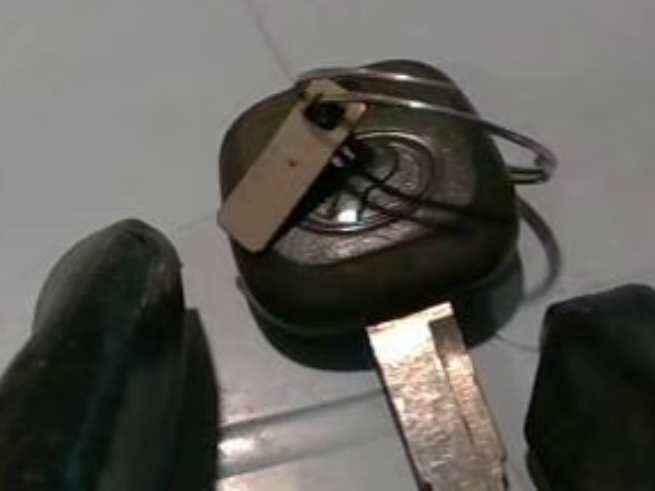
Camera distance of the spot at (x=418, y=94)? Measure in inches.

4.5 inches

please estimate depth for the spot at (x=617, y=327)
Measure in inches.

3.7 inches

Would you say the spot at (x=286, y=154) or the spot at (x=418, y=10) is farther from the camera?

The spot at (x=418, y=10)

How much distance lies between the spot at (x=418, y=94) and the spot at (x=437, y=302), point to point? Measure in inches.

1.0 inches

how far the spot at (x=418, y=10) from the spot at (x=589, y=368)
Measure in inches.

2.7 inches

